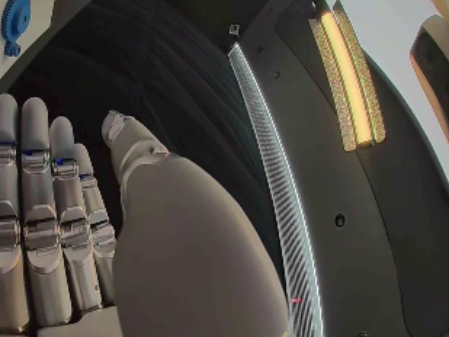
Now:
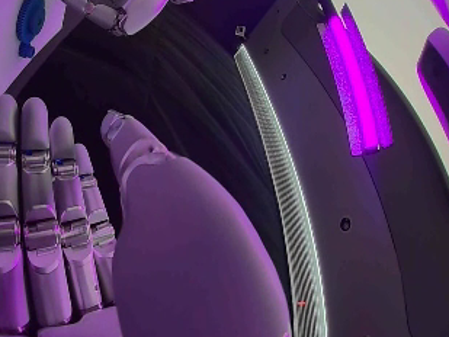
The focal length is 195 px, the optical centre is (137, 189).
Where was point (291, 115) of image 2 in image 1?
[285, 113]
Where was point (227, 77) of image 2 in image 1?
[221, 76]
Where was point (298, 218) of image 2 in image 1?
[292, 215]
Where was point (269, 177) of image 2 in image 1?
[263, 176]
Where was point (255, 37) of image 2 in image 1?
[248, 35]
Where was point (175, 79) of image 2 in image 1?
[167, 77]
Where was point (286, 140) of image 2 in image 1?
[280, 138]
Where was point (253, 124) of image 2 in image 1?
[247, 122]
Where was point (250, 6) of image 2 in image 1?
[244, 5]
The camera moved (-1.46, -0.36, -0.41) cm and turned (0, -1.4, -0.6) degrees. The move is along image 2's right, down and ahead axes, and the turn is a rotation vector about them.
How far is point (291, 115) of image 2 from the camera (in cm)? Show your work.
In image 1: (285, 113)
Lens distortion: too large to triangulate
Depth by eye ≈ 163.0 cm
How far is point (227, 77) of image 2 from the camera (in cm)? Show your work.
In image 1: (221, 76)
Lens distortion: too large to triangulate
Depth by eye ≈ 205.3 cm
